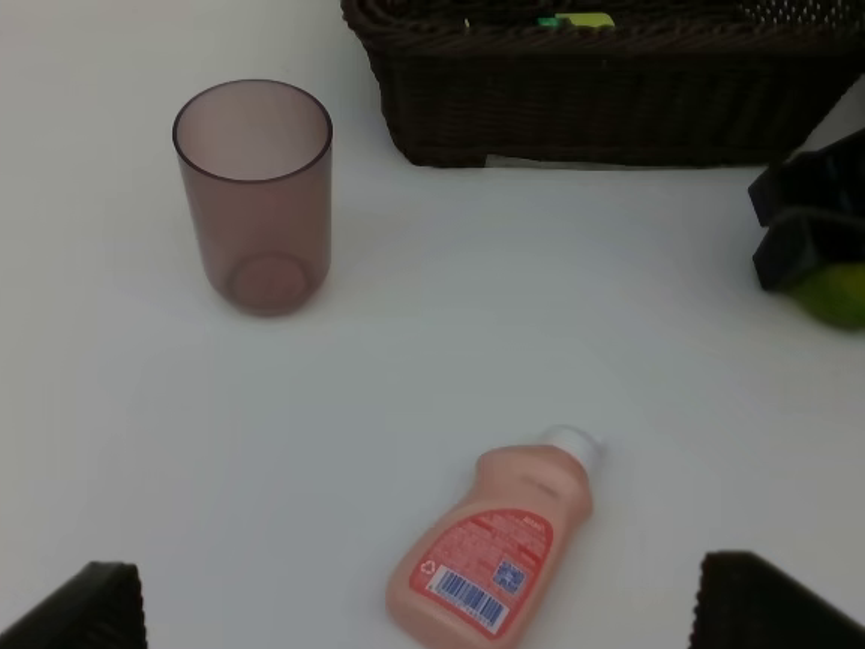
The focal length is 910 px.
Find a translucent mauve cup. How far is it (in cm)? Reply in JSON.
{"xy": [255, 195], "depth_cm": 38.5}
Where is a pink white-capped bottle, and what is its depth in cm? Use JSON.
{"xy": [495, 552], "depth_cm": 36.3}
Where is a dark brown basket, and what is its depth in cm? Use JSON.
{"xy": [595, 92], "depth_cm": 47.8}
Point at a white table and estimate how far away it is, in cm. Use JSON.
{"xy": [56, 448], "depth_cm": 41.5}
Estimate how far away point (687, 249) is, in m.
0.506
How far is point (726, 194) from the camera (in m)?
0.531
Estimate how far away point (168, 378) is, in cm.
44.0
